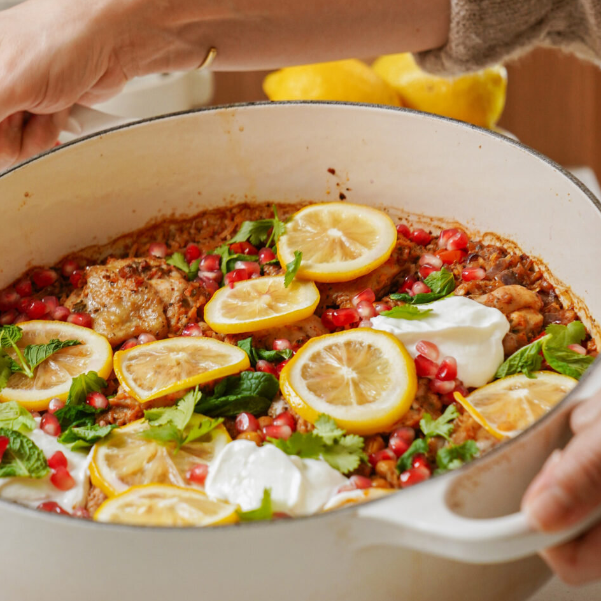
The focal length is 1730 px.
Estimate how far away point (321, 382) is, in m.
0.744
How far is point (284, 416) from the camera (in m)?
0.745
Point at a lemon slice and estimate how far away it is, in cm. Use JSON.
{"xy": [165, 507], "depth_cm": 65.8}
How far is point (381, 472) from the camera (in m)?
0.704
